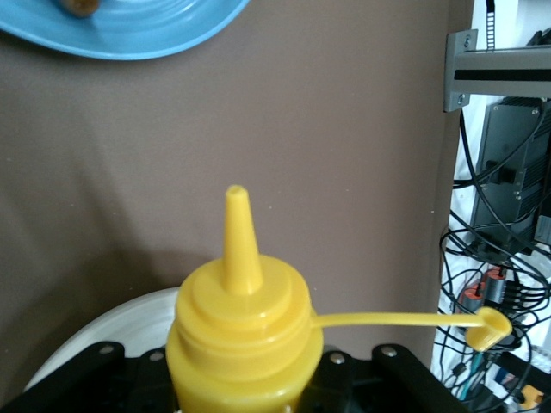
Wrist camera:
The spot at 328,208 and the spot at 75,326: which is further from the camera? The spot at 328,208.
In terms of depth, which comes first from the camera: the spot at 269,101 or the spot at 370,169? The spot at 269,101.
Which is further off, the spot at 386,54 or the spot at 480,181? The spot at 480,181.
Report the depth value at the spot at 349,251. Around 36.3 cm.
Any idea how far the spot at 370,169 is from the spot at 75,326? Around 28.5 cm.
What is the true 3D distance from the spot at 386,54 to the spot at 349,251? Around 19.9 cm.
